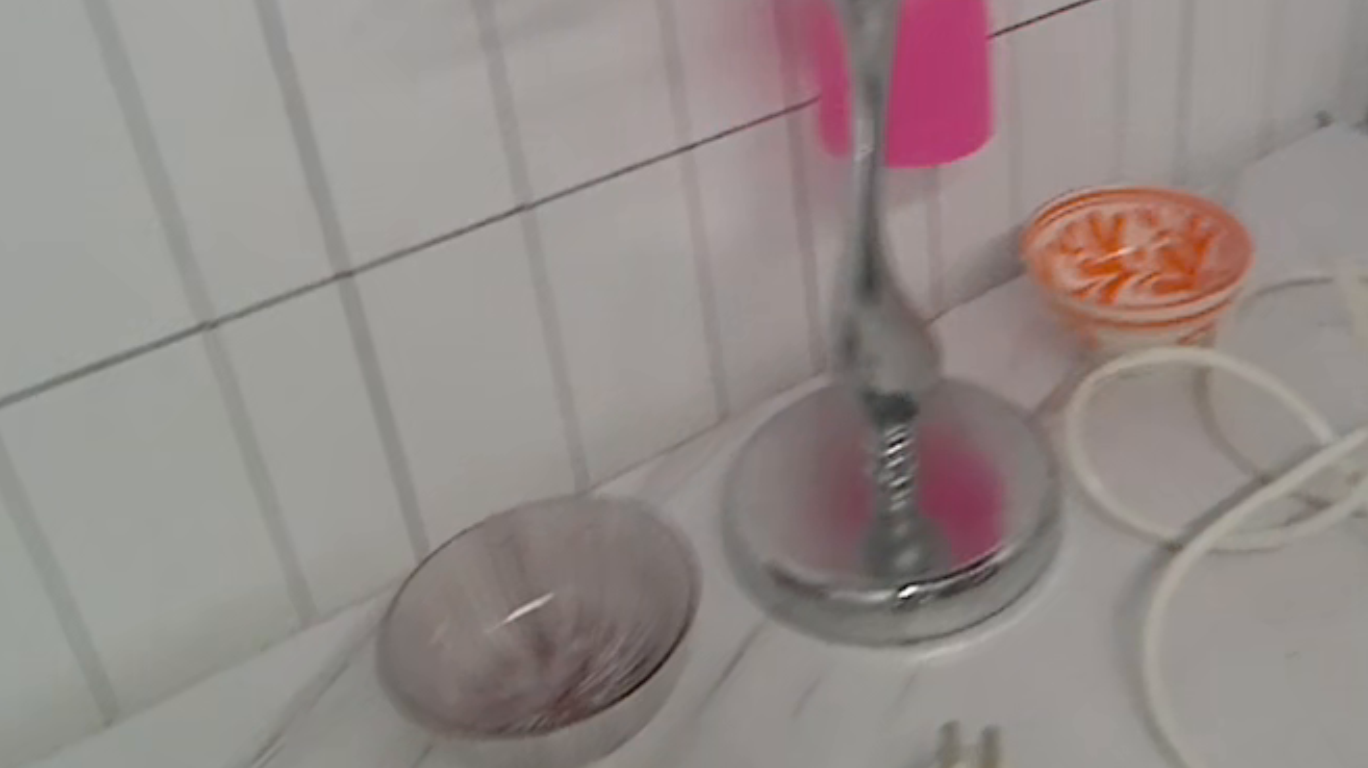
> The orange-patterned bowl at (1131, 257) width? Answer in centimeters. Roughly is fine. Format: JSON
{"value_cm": 11}
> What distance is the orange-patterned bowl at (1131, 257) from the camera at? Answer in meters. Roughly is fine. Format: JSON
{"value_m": 0.70}
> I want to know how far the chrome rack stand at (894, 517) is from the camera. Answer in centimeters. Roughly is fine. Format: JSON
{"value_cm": 57}
